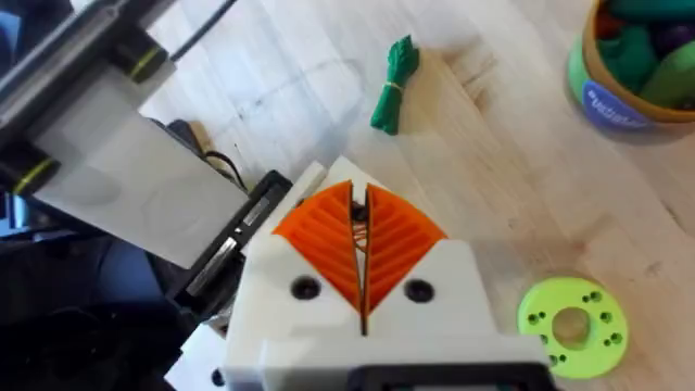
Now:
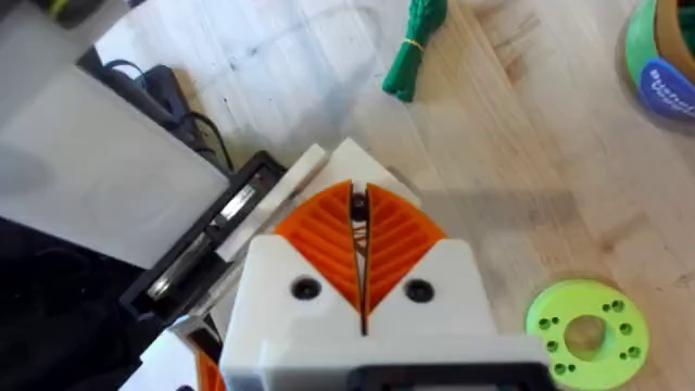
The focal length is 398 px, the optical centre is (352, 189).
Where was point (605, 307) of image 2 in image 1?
[585, 299]
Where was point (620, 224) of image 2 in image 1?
[589, 225]
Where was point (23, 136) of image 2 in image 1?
[106, 160]
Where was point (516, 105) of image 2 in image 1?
[486, 130]
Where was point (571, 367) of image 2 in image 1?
[562, 358]
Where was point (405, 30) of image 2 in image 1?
[386, 75]
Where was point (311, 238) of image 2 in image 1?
on the gripper
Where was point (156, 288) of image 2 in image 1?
[194, 285]
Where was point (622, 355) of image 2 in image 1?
[606, 342]
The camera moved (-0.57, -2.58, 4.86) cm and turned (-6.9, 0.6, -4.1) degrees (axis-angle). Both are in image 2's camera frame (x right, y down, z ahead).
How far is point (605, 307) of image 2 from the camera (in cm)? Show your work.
Match in image 1: (585, 299)
Lens distortion: small
Without the rotation = (585, 299) rotated by (6.9, -0.6, 4.1) degrees = (567, 264)
Shift in y = 264 - 307 = -43 px
Pixels from centre = 264 - 189 = 75 px
Depth = (focal length × move down - pixels from centre × move ahead) / shift = (398 × (-2.58) - 75 × 4.86) / (-43) = (-1026.84 - 364.5) / (-43) = -1391.34 / (-43) = 32.4 cm
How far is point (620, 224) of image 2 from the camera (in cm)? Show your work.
Match in image 1: (589, 225)
Lens distortion: small
Without the rotation = (589, 225) rotated by (6.9, -0.6, 4.1) degrees = (581, 193)
Shift in x = 581 - 620 = -39 px
Pixels from centre = 581 - 352 = 229 px
Depth = (focal length × move right - pixels from centre × move ahead) / shift = (398 × (-0.57) - 229 × 4.86) / (-39) = (-226.86 - 1112.94) / (-39) = -1339.8 / (-39) = 34.4 cm
